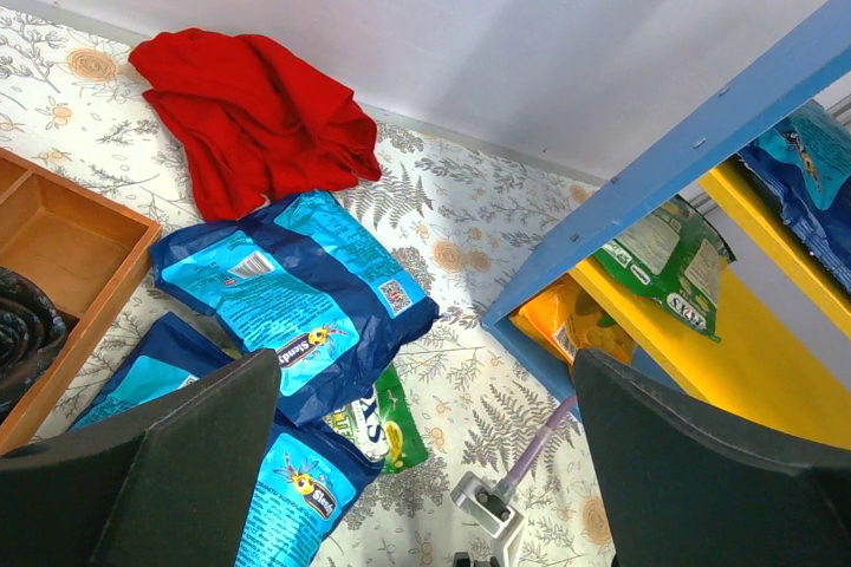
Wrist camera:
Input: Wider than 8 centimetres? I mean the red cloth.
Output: Yes.
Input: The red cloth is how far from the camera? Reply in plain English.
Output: Roughly 47.3 centimetres.
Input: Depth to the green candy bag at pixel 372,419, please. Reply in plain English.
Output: Somewhere near 41.3 centimetres.
